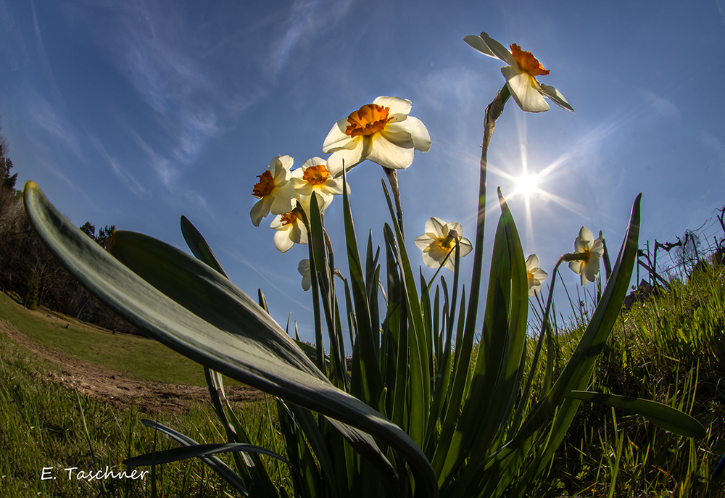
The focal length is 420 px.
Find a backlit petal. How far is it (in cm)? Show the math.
Location: (523, 90)
Edge pixels: (504, 67), (541, 111)
Size in pixels = √((541 - 504)² + (111 - 67)²) = 57 px
Actual size ≈ 3.1 cm
Depth = focal length × actual size / size in pixels = 420 × 3.1 / 57 = 22.8 cm
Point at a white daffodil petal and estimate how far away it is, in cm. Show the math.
Location: (389, 154)
Edge pixels: (363, 140), (412, 161)
Size in pixels = √((412 - 363)² + (161 - 140)²) = 53 px
Actual size ≈ 3.2 cm
Depth = focal length × actual size / size in pixels = 420 × 3.2 / 53 = 25.4 cm
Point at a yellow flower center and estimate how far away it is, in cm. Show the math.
Location: (367, 120)
Edge pixels: (345, 130), (389, 110)
Size in pixels = √((389 - 345)² + (130 - 110)²) = 48 px
Actual size ≈ 3.1 cm
Depth = focal length × actual size / size in pixels = 420 × 3.1 / 48 = 27.1 cm
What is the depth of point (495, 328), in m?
0.200
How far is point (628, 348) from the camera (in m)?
0.374
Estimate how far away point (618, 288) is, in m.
0.190
